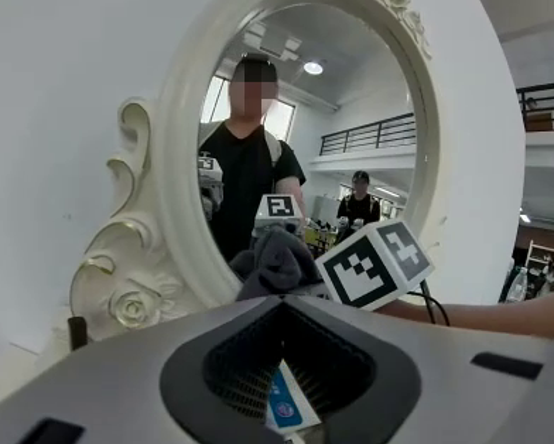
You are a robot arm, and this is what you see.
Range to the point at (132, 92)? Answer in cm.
About 17.6 cm.

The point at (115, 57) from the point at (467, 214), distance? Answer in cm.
About 78.4 cm.

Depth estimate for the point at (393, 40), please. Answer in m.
About 0.323 m.

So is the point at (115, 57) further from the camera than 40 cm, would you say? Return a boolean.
False

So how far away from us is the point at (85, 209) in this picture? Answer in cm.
About 18.6 cm.

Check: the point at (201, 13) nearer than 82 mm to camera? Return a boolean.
False

